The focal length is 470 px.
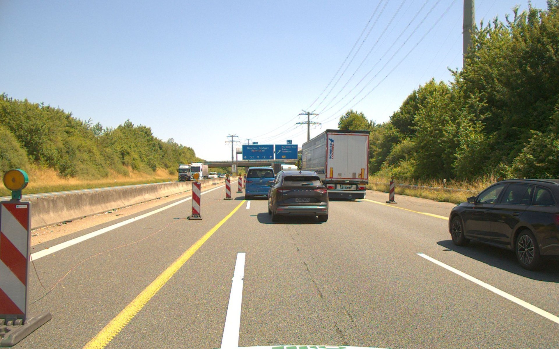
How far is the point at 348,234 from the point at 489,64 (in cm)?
3216

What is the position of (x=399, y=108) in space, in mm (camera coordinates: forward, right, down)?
(65016, 15979, -8363)

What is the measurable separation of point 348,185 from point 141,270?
20.9 m

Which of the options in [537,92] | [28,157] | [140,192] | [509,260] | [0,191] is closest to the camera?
[509,260]

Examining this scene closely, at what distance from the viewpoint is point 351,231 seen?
42.1 ft

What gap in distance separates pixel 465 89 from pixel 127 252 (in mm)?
35880

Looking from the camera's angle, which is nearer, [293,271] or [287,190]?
[293,271]

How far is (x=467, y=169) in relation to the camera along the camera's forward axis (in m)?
33.2

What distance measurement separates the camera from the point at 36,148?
207ft

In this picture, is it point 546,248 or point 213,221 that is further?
point 213,221

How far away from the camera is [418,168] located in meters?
44.2

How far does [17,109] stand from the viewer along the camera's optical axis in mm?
62522

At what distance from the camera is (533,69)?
29174 mm

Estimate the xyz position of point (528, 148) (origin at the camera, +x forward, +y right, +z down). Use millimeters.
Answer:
(26440, 13746, -1262)

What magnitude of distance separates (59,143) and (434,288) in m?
75.9

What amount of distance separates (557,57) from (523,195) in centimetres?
2448

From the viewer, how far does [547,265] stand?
740 centimetres

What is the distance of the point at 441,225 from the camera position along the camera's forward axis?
14.4 m

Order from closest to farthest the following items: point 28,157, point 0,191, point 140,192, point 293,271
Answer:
1. point 293,271
2. point 140,192
3. point 0,191
4. point 28,157

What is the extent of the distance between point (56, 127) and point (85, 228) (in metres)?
68.4

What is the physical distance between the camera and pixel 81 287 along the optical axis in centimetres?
623

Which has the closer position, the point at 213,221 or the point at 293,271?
the point at 293,271

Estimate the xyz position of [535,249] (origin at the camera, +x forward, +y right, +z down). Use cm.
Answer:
(773, 414, 123)
